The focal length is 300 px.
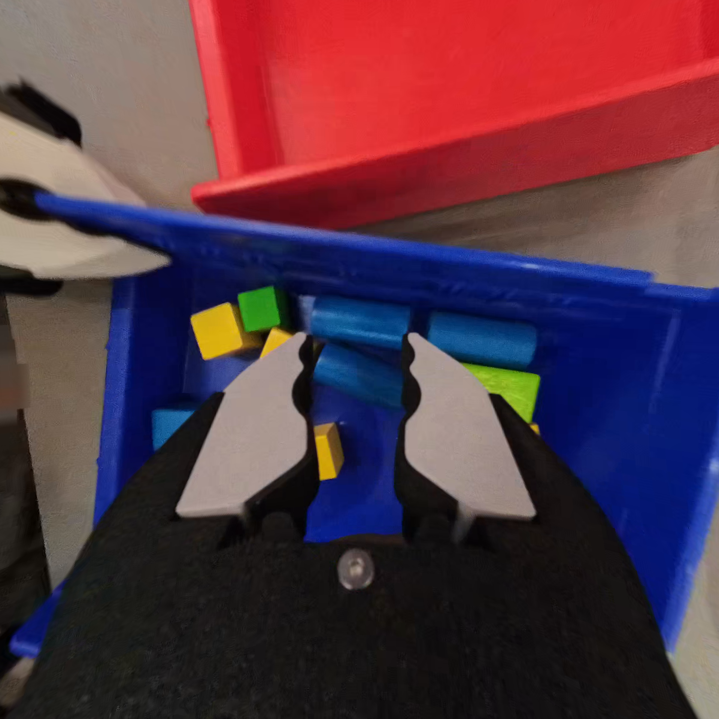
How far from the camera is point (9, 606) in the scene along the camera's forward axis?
0.348 meters

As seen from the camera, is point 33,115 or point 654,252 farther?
point 654,252

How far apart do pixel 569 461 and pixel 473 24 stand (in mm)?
273

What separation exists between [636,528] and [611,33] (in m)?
0.274

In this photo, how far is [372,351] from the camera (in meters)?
0.212

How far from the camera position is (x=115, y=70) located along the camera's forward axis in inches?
8.84

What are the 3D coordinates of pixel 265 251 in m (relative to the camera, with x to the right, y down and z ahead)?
(-0.042, -0.049, 0.136)

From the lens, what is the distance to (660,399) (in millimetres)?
123

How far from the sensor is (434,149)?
0.110m

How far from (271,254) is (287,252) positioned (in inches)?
0.41

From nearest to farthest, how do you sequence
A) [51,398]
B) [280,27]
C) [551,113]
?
[551,113] < [280,27] < [51,398]

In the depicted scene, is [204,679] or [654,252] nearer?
[204,679]

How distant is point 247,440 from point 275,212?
11.7 cm

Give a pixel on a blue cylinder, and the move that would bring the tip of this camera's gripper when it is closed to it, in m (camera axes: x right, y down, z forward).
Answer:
(358, 373), offset (0.000, 0.018, 0.041)

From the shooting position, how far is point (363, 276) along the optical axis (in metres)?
0.147

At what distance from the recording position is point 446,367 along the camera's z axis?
10.4 centimetres

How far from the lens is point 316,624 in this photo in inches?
1.70

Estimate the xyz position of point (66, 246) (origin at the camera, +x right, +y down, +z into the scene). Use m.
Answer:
(-0.136, -0.052, 0.140)
